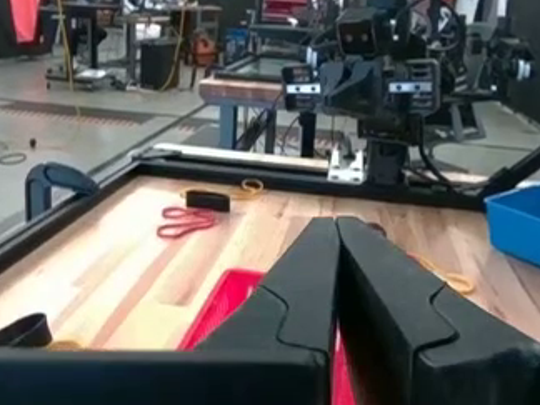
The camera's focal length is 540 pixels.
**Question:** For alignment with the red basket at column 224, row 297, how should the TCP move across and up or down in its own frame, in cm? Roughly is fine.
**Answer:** 6 centimetres left and 18 centimetres down

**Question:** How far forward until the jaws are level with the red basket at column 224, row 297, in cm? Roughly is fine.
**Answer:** 24 centimetres

